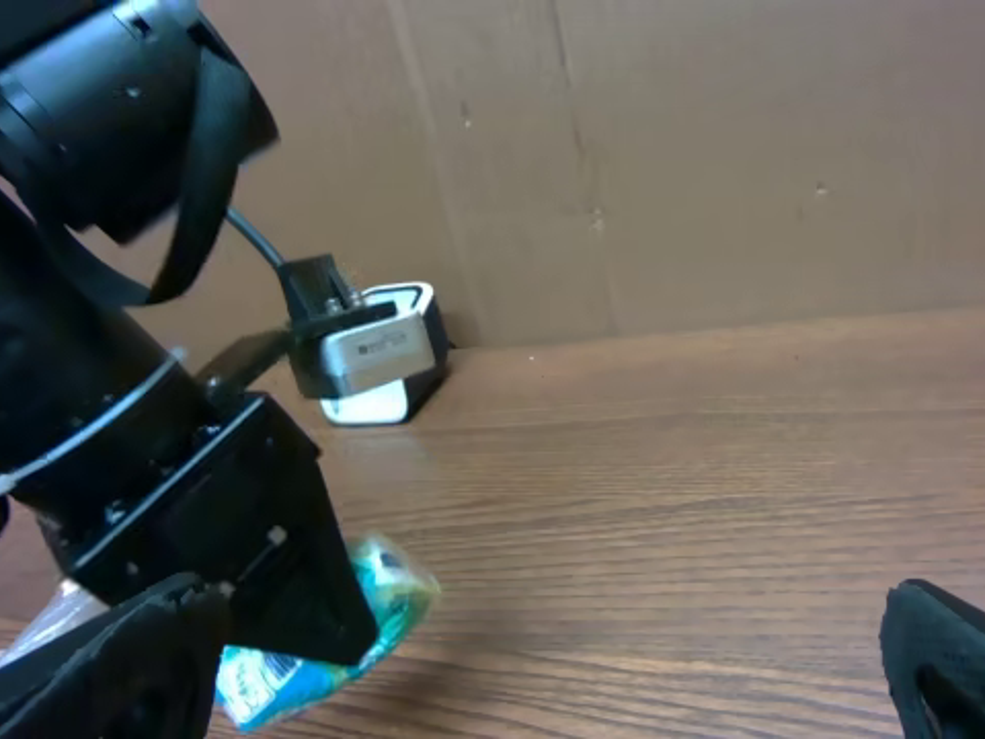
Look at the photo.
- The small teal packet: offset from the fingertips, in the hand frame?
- Left 0.110 metres, down 0.140 metres and forward 0.103 metres
